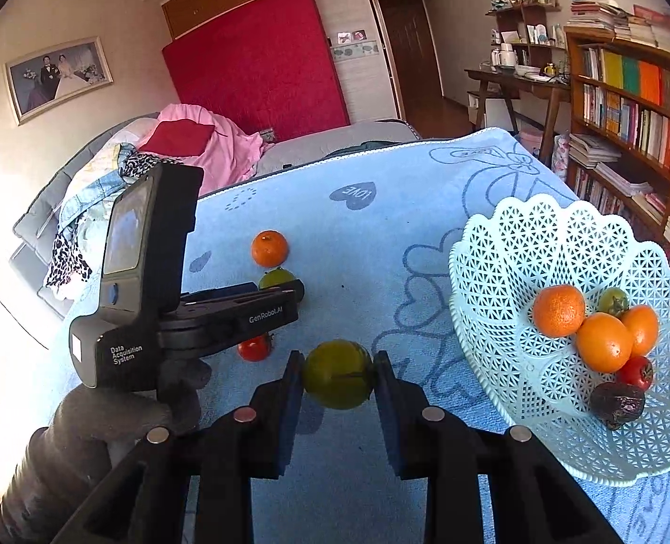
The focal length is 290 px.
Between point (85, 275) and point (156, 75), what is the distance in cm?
276.5

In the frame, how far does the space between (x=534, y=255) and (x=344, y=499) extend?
0.225 meters

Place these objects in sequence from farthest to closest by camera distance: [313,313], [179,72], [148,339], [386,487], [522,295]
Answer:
[179,72], [313,313], [522,295], [386,487], [148,339]

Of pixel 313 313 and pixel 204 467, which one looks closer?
pixel 204 467

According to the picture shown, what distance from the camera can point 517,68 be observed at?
125.4 cm

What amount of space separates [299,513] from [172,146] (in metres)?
1.889

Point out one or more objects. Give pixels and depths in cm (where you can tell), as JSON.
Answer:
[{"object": "dark fruit", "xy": [618, 403]}, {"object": "yellow-green tomato", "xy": [338, 377], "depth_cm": 10.7}, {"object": "white lattice basket", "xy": [553, 242], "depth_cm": 19.3}]

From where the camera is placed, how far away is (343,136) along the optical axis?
1874 mm

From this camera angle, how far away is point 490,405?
0.147 metres

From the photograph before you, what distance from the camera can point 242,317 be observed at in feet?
0.468

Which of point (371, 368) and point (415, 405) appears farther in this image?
point (371, 368)

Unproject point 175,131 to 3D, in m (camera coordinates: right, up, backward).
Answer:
(-1.046, 0.940, -1.552)

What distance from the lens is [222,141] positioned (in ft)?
5.586

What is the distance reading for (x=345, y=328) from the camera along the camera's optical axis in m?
0.226

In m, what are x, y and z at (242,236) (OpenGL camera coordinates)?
(-0.123, 0.048, -0.371)

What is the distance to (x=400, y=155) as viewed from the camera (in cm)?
44.1

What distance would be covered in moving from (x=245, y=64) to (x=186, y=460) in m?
3.356

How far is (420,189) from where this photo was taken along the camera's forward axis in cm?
33.9
